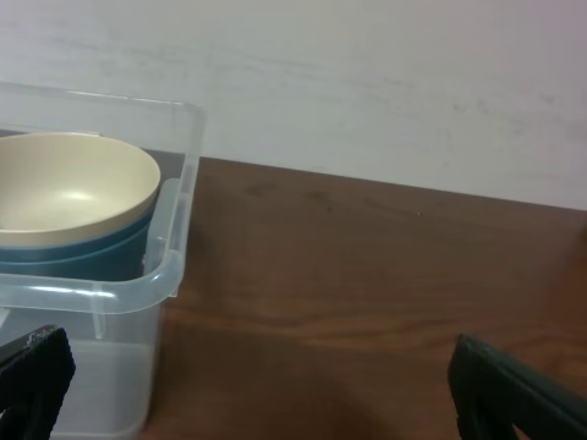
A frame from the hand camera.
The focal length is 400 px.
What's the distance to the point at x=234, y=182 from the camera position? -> ~56.0 cm
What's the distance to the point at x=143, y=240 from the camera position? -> ~28.8 cm
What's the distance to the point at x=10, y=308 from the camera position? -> ~14.7 cm
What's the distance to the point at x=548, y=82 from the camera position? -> ~57.3 cm
